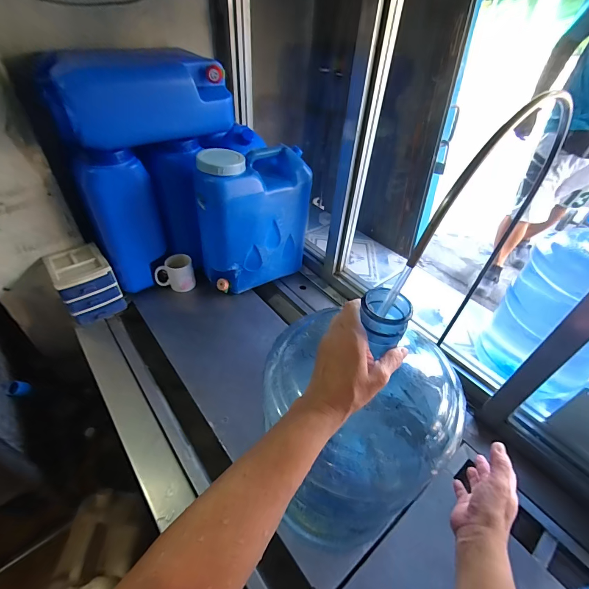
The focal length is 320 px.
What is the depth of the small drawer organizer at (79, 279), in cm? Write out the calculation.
Opposite edges: (69, 249), (100, 319)
Physical span ≈ 22.2 cm
Span in the image = sqrt((100 - 69)^2 + (319 - 249)^2) = 77 px
Depth = focal length * physical span / span in the image = 320 * 22.2 / 77 = 92.3 cm
